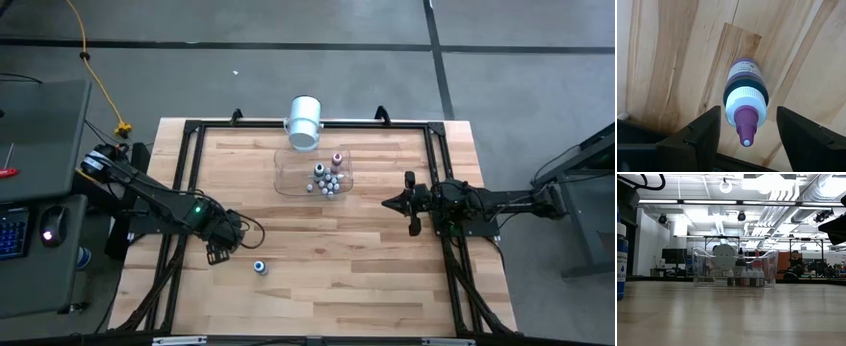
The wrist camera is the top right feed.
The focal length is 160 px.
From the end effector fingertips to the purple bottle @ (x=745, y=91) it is 2 centimeters.
